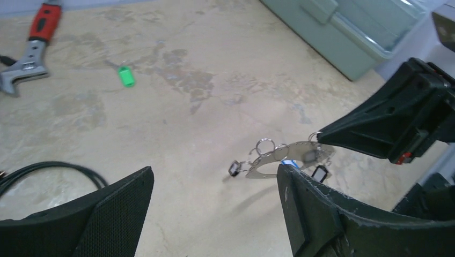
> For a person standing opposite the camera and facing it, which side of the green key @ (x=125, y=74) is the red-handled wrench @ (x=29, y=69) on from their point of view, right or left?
right
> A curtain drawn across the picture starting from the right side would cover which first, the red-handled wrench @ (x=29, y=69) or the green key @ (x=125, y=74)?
the green key
